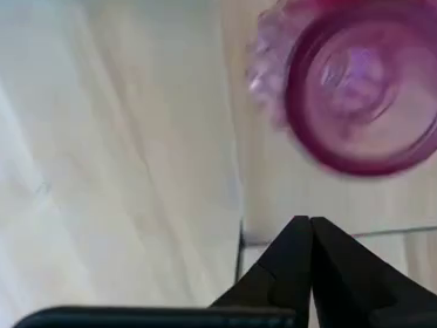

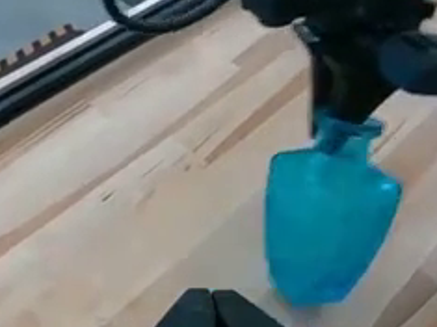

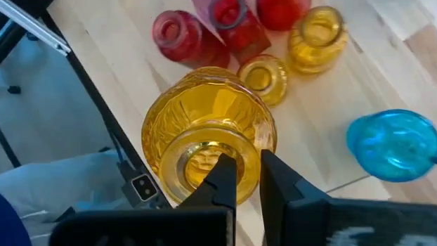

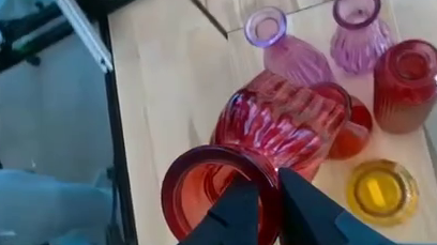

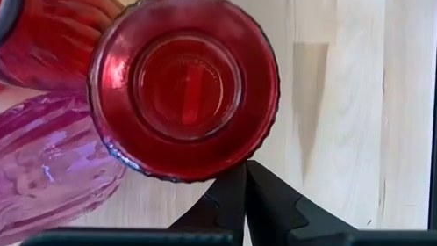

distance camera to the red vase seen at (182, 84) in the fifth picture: 0.09 m
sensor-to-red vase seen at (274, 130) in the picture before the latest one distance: 0.12 m
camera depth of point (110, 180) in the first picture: 0.26 m
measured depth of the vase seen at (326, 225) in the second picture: 0.39 m
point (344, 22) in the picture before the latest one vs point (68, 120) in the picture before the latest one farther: Point (68, 120) in the picture before the latest one
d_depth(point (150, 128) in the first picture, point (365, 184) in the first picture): 0.05 m
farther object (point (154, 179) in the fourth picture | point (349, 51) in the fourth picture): Point (154, 179) in the fourth picture
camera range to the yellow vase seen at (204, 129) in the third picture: 0.10 m
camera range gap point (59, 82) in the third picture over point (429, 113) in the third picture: 1.24 m
